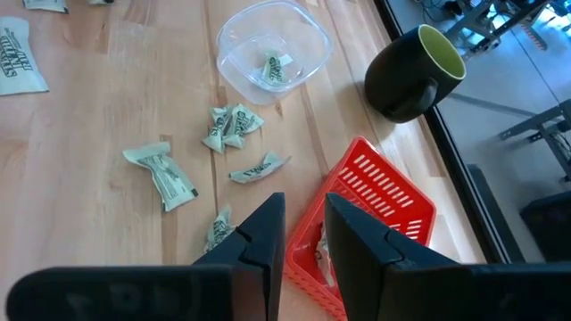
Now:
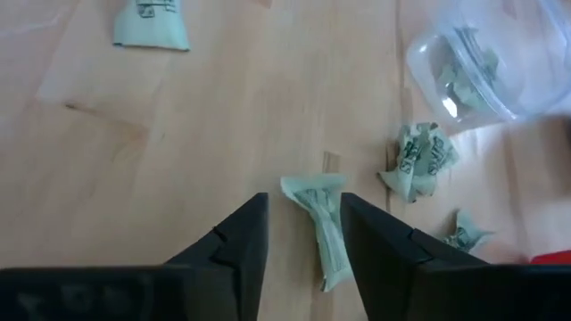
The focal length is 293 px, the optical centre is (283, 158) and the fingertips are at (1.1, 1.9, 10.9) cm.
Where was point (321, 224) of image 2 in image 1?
[157, 173]
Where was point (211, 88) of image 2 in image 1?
[69, 110]
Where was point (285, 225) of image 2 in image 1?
[135, 179]
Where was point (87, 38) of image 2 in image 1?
out of view
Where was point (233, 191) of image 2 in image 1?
[96, 166]
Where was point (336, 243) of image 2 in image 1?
[171, 184]
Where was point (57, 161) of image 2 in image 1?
out of view
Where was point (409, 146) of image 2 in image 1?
[220, 120]
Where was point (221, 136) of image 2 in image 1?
[82, 137]
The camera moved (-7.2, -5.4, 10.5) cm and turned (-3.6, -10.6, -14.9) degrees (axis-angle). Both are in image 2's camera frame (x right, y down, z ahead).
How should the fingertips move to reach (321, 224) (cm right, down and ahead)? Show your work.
Same point in image 1: (157, 173)
Lens distortion: small
Corrected for the turn = (157, 173) rotated by (3.6, 10.6, 14.9) degrees = (219, 130)
Parallax in x = 219 - 321 = -102 px
Pixels from centre = 219 - 283 = -64 px
Depth = (focal length · move right - pixels from centre · move ahead) / parallax = (293 · (-7.2) - (-64) · 10.5) / (-102) = (-2109.6 - (-672)) / (-102) = -1437.6 / (-102) = 14.1 cm
Right of the camera = (x - centre x) · depth / focal length = (321 - 283) · 14.1 / 293 = 1.8 cm
Down from the camera = (y - centre y) · depth / focal length = (224 - 158) · 14.1 / 293 = 3.2 cm
From the fingertips = (right, down, depth) - fingertips = (1.8, 3.2, 14.1) - (1.1, 1.9, 10.9) = (0.7, 1.3, 3.2) cm
Is that point where the fingertips would close? no
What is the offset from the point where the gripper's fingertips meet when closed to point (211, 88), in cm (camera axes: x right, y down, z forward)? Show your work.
Same point in image 1: (69, 110)
Lens distortion: too large to triangulate
Depth ≈ 14.4 cm
Right of the camera = (x - centre x) · depth / focal length = (211 - 283) · 14.4 / 293 = -3.5 cm
Down from the camera = (y - centre y) · depth / focal length = (88 - 158) · 14.4 / 293 = -3.4 cm
From the fingertips = (right, down, depth) - fingertips = (-3.5, -3.4, 14.4) - (1.1, 1.9, 10.9) = (-4.6, -5.3, 3.5) cm
Is that point where the fingertips would close? no
